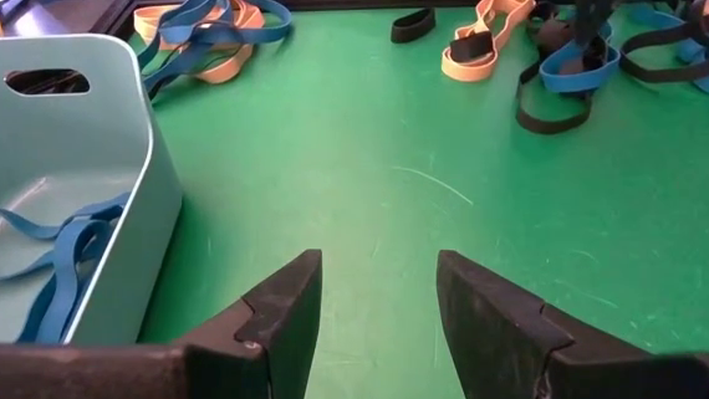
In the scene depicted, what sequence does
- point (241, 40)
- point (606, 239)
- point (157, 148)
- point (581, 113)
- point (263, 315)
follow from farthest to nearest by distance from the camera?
point (241, 40), point (581, 113), point (606, 239), point (157, 148), point (263, 315)

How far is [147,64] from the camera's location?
0.410 meters

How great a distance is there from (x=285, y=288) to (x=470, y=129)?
0.297 metres

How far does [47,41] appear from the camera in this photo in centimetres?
24.9

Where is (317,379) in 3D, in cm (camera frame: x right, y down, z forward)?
(-2.1, 10.3, 22.8)

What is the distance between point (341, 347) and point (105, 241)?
0.179 metres

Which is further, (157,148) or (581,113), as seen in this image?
(581,113)

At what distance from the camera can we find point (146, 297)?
24.9 cm

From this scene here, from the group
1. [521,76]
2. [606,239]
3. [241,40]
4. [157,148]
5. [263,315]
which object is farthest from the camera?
[241,40]

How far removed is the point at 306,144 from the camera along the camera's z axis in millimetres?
343

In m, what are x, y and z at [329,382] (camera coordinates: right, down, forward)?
(-0.015, 0.103, 0.227)

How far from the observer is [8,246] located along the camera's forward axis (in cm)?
28.8

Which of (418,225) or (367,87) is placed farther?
(367,87)

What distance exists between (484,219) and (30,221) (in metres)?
0.343

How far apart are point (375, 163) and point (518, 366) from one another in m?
0.265

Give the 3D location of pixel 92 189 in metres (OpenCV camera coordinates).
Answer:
(-0.212, -0.008, 0.318)

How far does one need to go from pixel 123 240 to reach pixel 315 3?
375mm

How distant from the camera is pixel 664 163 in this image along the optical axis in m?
0.308

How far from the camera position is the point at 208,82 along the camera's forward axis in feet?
1.324

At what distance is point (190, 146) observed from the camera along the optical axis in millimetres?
350

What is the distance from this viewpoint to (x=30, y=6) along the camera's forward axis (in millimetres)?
519

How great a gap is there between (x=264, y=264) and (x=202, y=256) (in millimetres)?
47

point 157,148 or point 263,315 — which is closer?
point 263,315
